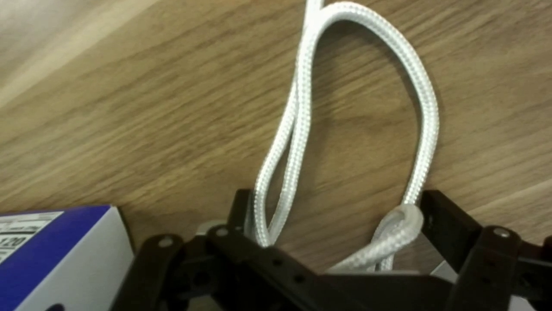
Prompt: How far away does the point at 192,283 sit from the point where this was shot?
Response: 11.2 cm

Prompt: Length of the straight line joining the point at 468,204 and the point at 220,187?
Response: 12.4 cm

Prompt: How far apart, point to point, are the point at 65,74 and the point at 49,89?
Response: 1.1 cm

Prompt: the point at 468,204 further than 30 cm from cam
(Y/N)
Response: N

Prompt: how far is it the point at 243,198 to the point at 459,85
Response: 10.5 cm

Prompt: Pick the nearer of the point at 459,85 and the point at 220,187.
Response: the point at 459,85

